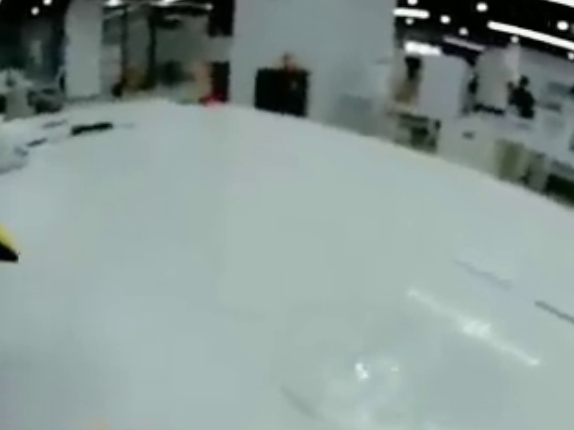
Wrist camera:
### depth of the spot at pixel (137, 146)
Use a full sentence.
The spot at pixel (137, 146) sits 0.937 meters from the camera.

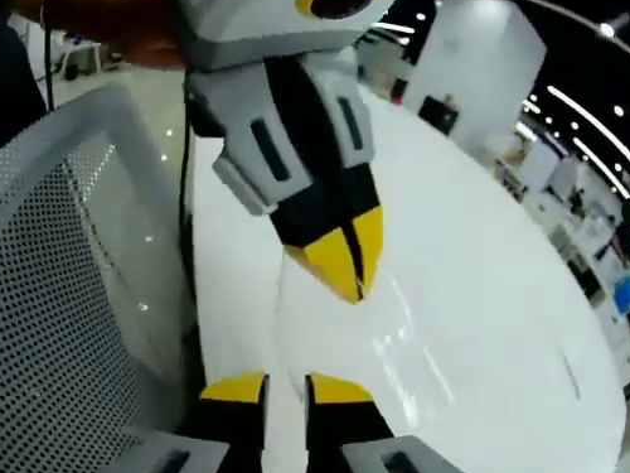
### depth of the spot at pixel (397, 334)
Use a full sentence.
The spot at pixel (397, 334) sits 0.249 meters from the camera.

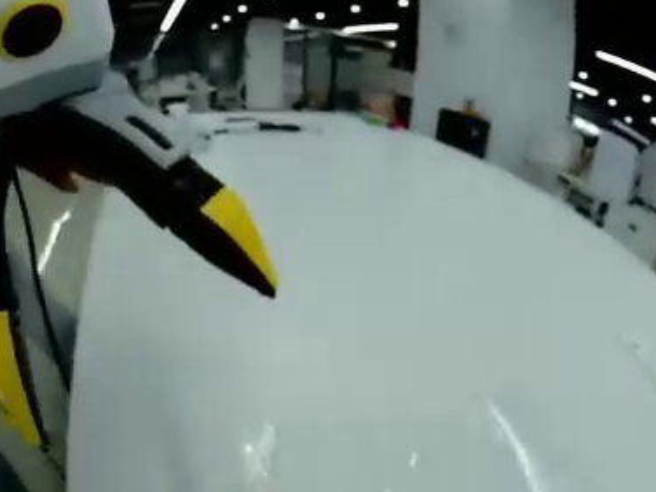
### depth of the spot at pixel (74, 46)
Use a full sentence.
The spot at pixel (74, 46) sits 0.105 meters from the camera.

